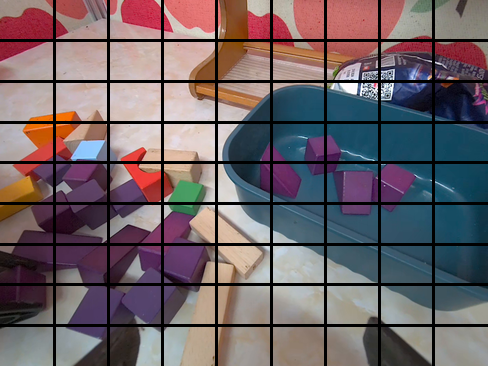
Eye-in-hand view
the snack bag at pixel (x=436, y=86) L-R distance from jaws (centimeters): 19 to the right
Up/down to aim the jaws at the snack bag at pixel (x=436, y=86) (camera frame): up
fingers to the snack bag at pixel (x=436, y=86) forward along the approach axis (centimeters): 20
